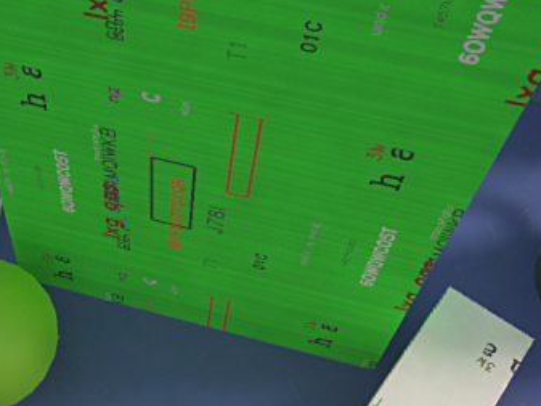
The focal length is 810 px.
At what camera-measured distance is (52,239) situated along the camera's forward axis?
404mm

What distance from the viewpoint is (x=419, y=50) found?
0.853 feet

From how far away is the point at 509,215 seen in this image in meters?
0.516

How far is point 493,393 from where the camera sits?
15.94 inches
